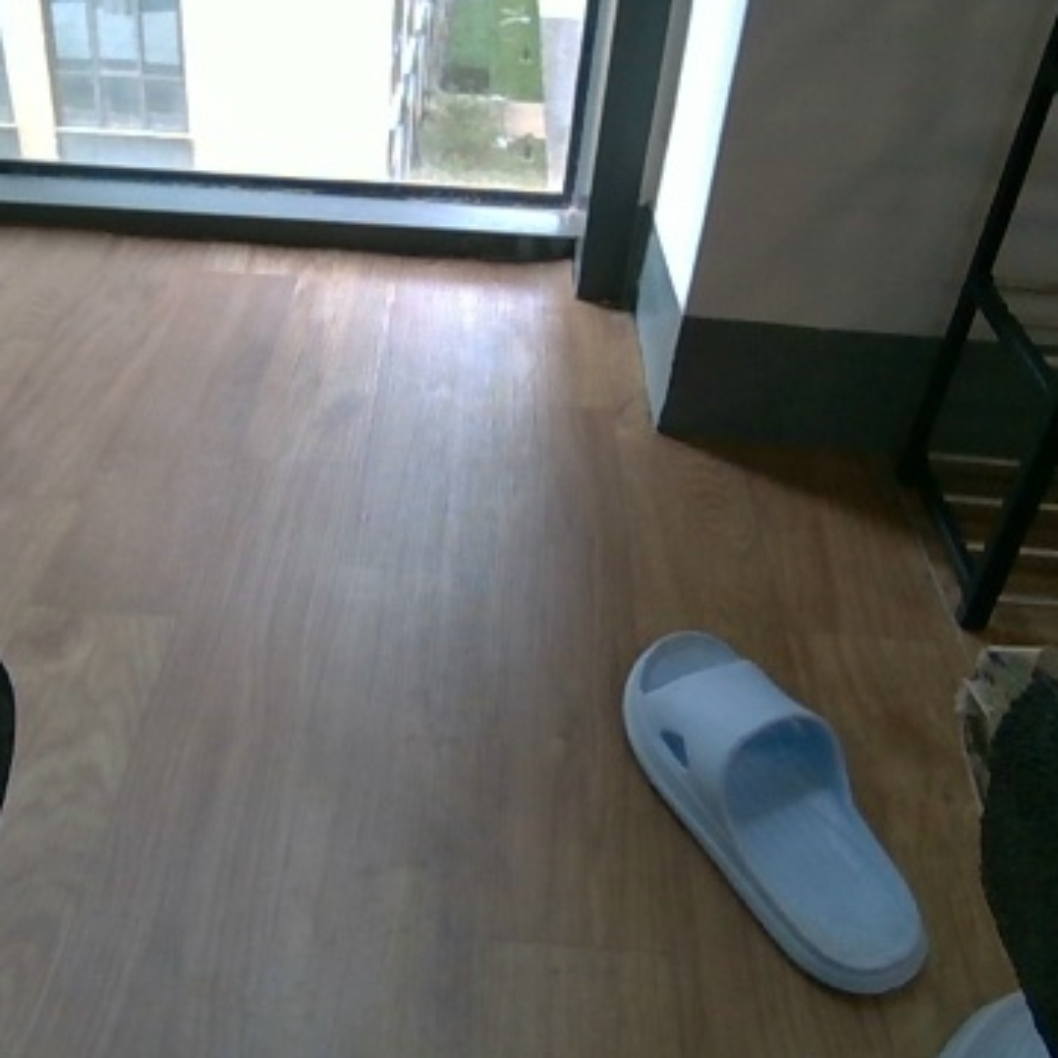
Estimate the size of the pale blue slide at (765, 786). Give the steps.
Real size ~ 24.5 cm
Edge pixels: (654, 644), (912, 974)
Size in pixels = sqrt((912 - 654)**2 + (974 - 644)**2) = 419 px
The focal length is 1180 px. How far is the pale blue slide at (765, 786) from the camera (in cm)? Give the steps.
Depth = focal length * real size / size in pixels = 1180 * 24.5 / 419 = 69.0 cm
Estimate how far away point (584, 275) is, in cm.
130.6
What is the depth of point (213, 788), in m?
0.745
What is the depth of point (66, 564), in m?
0.921
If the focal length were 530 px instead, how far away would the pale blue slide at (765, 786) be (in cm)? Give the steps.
Depth = focal length * real size / size in pixels = 530 * 24.5 / 419 = 31.0 cm
